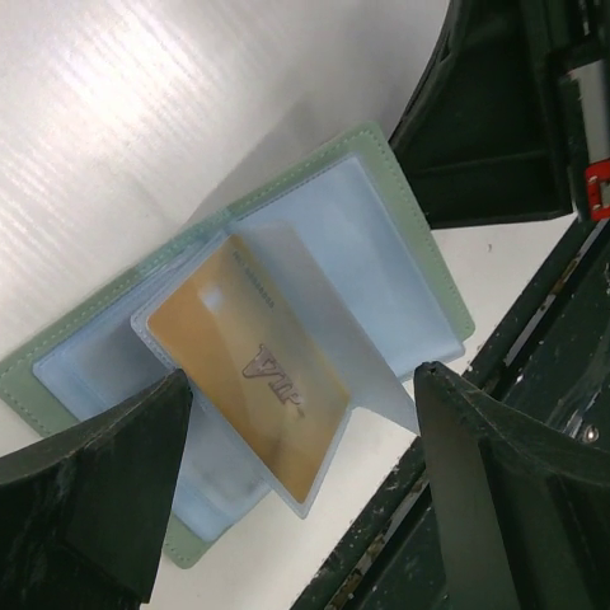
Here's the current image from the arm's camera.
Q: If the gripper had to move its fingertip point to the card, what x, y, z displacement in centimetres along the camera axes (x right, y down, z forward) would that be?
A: (-2.5, -1.3, 1.1)
